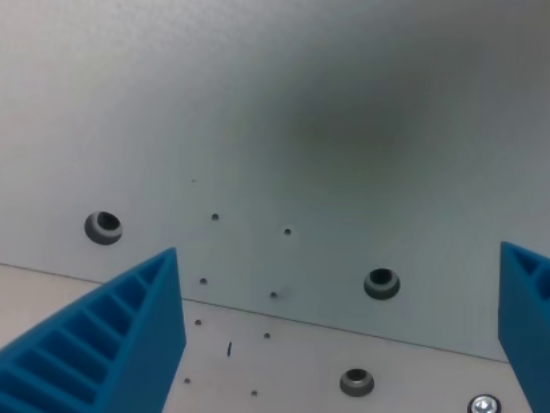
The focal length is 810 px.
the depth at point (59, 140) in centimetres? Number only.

38.6

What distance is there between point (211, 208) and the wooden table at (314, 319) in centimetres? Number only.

no wooden table visible

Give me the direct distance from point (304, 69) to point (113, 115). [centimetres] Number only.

9.0

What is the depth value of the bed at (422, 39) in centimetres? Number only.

no bed in view

